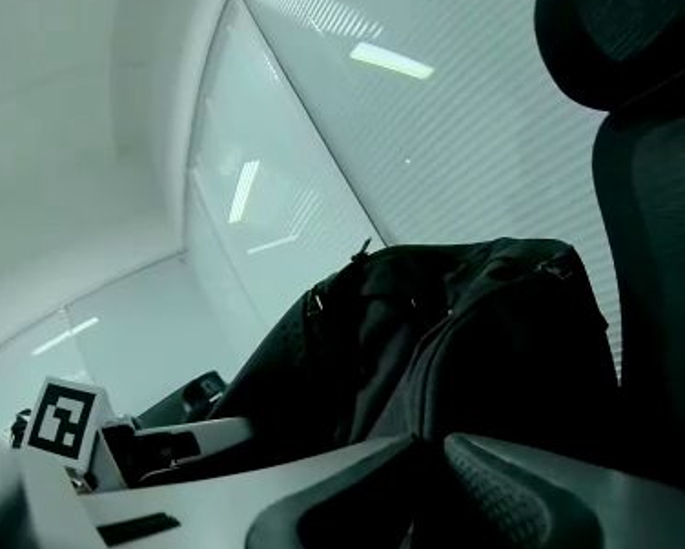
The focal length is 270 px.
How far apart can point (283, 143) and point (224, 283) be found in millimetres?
1373

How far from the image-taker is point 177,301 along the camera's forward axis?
2.694m

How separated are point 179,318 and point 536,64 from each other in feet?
10.181

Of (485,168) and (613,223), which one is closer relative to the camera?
(613,223)

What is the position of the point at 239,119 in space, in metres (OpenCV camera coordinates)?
(-0.473, -0.662, 1.152)

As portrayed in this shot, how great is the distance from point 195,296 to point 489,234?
2873 millimetres

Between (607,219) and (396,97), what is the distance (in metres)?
0.536

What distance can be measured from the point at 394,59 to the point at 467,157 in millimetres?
298

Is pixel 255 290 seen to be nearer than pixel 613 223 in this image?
No

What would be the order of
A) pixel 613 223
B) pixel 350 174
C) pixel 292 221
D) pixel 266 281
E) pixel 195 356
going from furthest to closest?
pixel 195 356 > pixel 266 281 > pixel 292 221 > pixel 350 174 > pixel 613 223

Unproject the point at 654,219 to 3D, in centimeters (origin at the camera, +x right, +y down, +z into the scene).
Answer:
(26.2, -5.6, 13.7)

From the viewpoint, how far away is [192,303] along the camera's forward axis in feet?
8.957

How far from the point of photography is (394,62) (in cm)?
54.9

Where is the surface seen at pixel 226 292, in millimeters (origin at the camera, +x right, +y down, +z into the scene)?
(-874, 128, 2111)

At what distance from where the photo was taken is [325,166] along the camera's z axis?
0.835 meters

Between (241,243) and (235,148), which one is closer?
(235,148)

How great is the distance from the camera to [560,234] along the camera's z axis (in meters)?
0.401

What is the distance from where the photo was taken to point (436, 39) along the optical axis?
45.7 cm

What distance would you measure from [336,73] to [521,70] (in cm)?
49.6

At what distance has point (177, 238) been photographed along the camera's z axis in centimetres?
273.3

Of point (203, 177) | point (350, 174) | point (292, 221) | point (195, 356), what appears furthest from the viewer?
point (195, 356)

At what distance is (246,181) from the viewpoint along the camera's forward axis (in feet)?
4.123

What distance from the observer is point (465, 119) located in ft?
1.559
